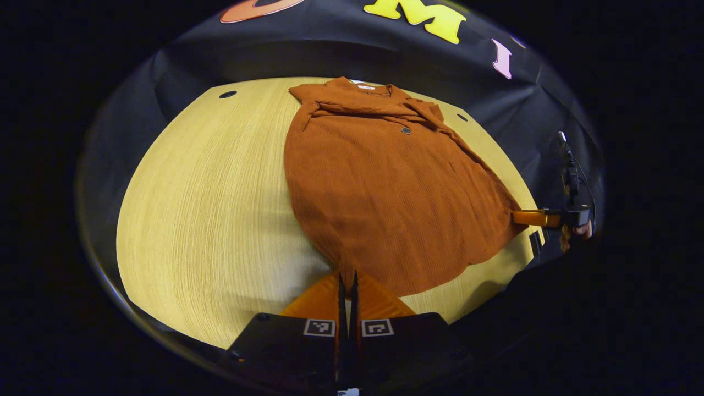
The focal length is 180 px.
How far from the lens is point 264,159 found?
216mm

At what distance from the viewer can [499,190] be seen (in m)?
0.27

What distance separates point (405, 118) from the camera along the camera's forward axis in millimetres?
336

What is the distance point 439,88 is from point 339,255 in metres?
0.73

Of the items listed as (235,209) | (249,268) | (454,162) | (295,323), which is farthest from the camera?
(454,162)

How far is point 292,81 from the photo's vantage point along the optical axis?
39.7cm

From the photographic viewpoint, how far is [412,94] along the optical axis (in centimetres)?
49.6

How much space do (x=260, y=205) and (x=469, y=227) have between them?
281 mm

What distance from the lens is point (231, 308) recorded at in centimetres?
11.0

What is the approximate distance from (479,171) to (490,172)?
0.137ft

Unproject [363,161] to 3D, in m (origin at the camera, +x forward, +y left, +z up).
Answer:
(0.243, -0.019, 0.065)

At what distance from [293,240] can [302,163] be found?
0.12m

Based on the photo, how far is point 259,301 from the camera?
0.405ft

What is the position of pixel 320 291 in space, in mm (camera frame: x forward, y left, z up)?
(105, 20, -70)

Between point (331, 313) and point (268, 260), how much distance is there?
0.320ft

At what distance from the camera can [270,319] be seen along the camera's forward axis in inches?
2.42

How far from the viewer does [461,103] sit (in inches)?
21.04

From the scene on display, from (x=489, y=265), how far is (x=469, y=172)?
20.5 centimetres

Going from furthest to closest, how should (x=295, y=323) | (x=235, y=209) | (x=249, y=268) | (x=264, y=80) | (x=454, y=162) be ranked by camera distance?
(x=264, y=80), (x=454, y=162), (x=235, y=209), (x=249, y=268), (x=295, y=323)

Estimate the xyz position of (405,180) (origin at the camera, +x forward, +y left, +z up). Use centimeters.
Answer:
(23.9, -7.8, 3.5)

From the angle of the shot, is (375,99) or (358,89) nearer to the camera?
(375,99)

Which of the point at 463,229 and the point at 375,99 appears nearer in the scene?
the point at 463,229

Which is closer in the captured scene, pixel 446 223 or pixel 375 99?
pixel 446 223
